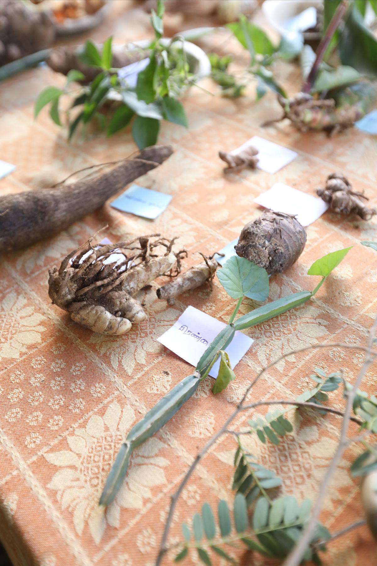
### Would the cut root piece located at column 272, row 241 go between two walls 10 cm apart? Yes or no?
yes

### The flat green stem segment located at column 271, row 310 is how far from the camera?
The flat green stem segment located at column 271, row 310 sits about 58.8 cm away.

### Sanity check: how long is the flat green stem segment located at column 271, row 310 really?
9.4 cm, roughly.

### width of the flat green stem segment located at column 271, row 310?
I'd say 1.2 cm.

